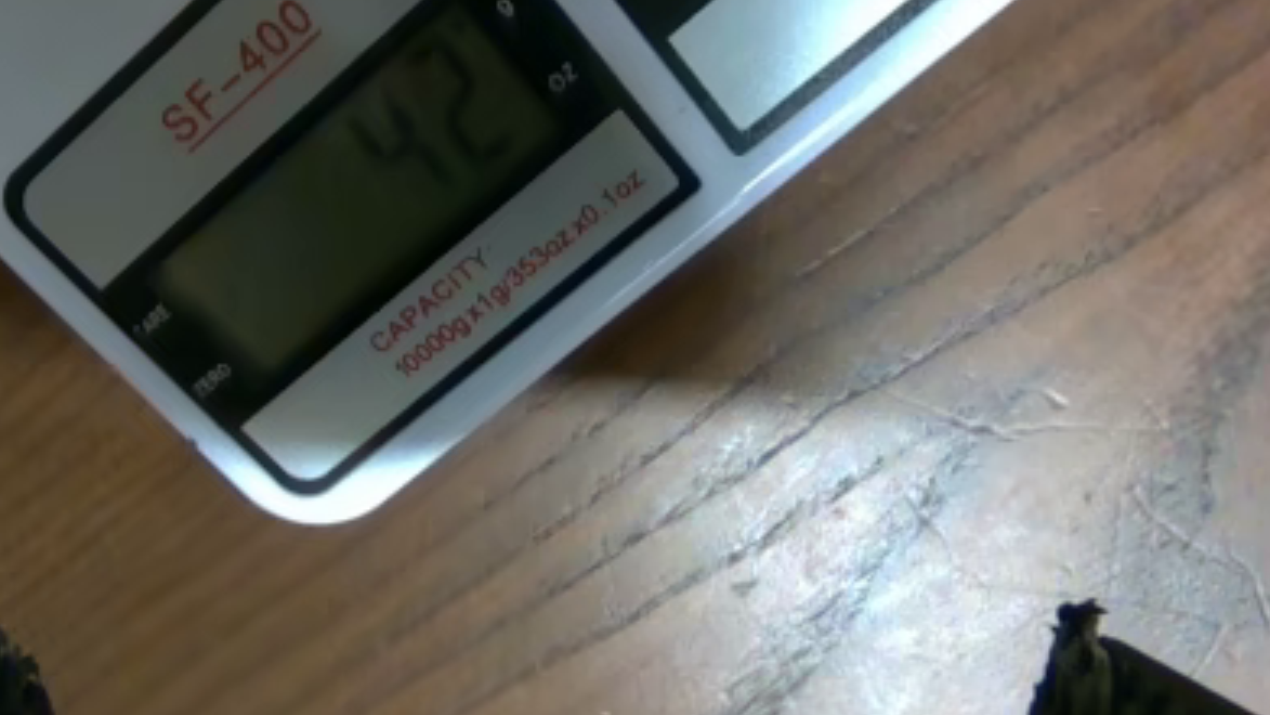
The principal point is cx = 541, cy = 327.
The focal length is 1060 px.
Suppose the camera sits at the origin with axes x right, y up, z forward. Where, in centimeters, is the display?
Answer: -2.0, 1.8, 12.9
